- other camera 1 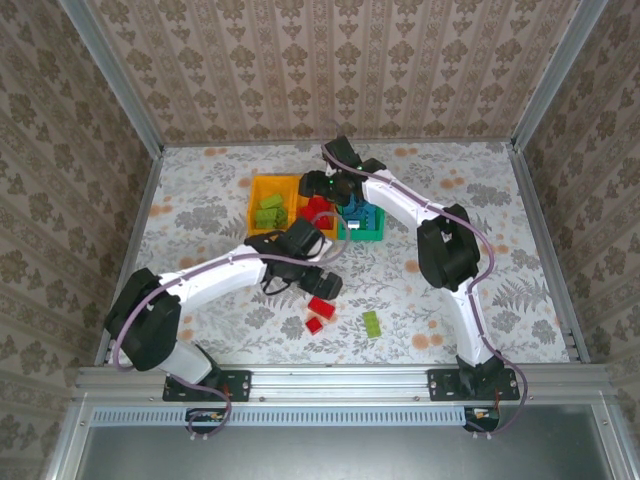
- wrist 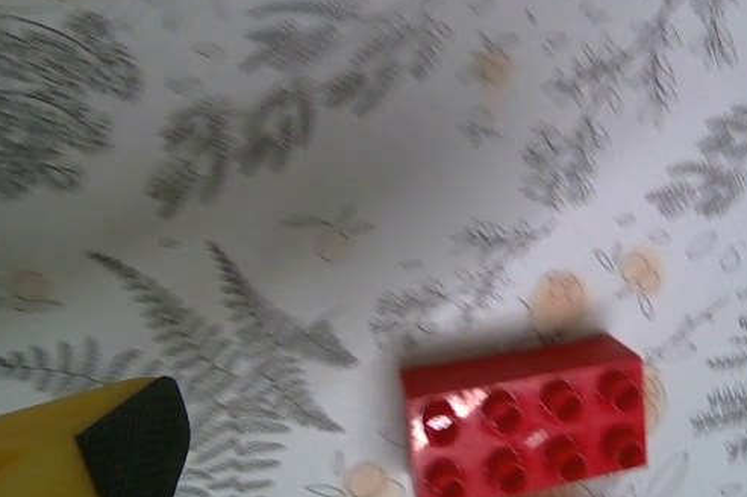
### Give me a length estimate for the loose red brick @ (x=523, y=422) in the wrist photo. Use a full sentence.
Physically, the loose red brick @ (x=523, y=422) in the wrist photo is about 6.3 cm in length.

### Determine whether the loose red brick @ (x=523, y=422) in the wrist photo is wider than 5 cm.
no

